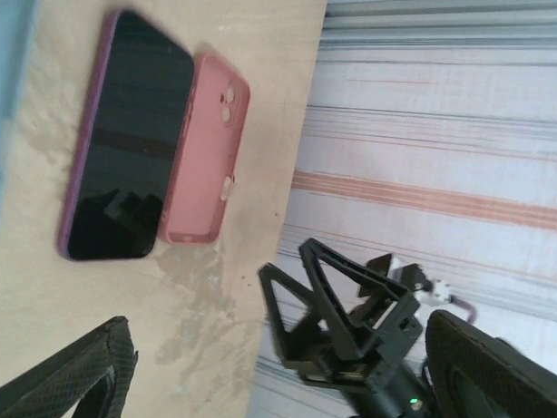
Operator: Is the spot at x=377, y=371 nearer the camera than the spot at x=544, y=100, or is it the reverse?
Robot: The spot at x=377, y=371
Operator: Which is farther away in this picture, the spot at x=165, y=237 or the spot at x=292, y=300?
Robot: The spot at x=292, y=300
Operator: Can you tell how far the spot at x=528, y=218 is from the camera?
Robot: Approximately 44.4 cm
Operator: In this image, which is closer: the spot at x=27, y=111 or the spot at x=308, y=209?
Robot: The spot at x=27, y=111
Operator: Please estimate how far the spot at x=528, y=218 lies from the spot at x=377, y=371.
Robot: Approximately 34.6 cm
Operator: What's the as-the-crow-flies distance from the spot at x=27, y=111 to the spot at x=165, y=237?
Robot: Approximately 12.7 cm
